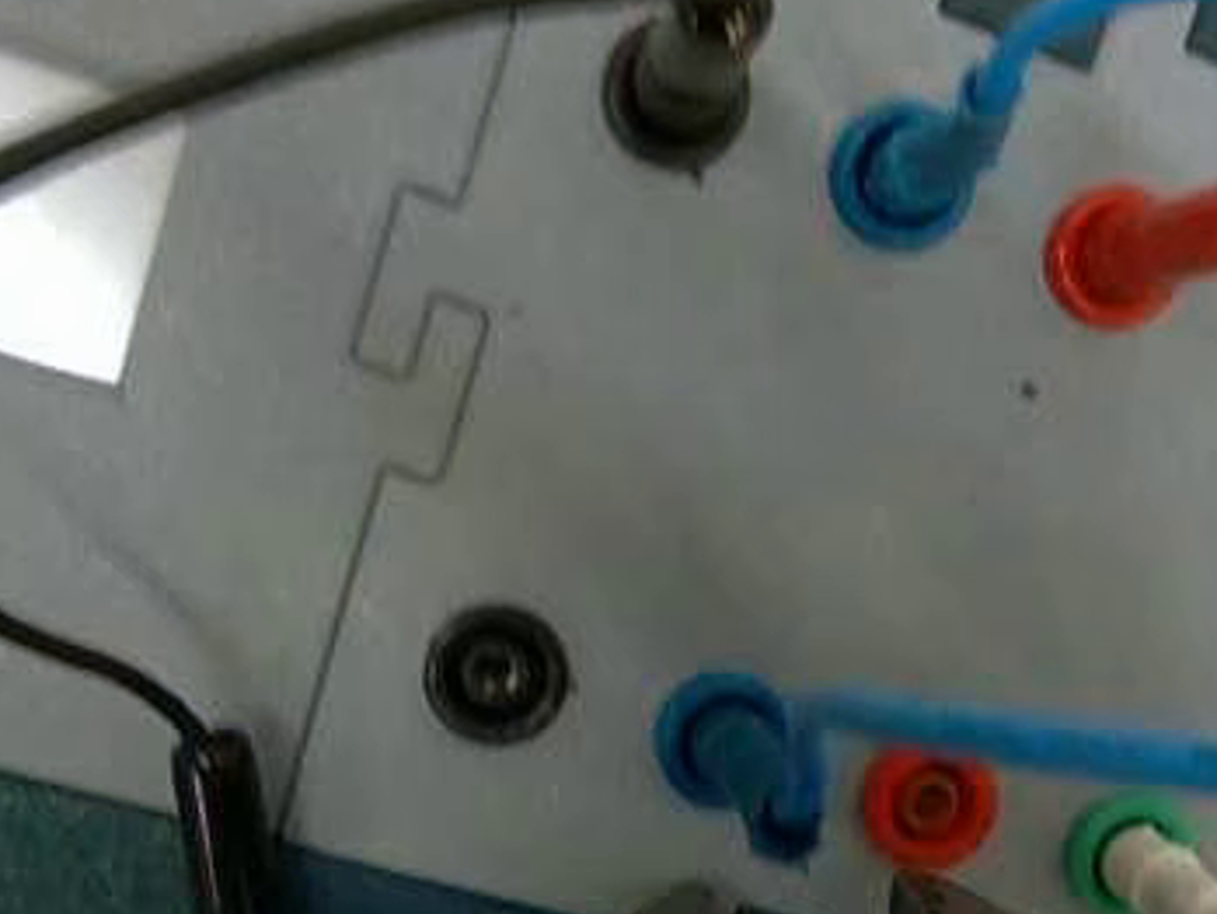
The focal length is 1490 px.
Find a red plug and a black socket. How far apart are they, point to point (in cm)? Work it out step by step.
Red plug: pixel (1131, 238), depth ≈ 13.8 cm
Black socket: pixel (493, 654), depth ≈ 14.3 cm
Difference across the image ≈ 7.2 cm
Depth difference = 14.3 − 13.8 = 0.5 cm
Total distance = √(difference across the image² + depth difference²) = √(7.2² + 0.5²) = 7.2 cm
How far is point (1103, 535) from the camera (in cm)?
15.2
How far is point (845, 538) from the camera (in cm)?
14.8
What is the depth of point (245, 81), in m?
0.133
